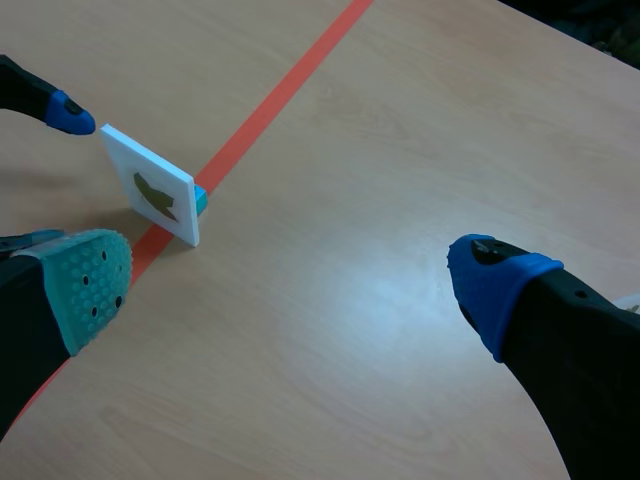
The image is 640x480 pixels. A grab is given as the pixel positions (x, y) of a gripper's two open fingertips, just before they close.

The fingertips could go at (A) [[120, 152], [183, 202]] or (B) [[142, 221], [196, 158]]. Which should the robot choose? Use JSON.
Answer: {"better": "B", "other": "finger_hits_object"}

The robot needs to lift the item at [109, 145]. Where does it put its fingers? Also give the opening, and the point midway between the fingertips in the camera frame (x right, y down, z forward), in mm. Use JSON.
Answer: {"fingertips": [[136, 218], [164, 139]], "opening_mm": 62, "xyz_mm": [-115, -40, 256]}

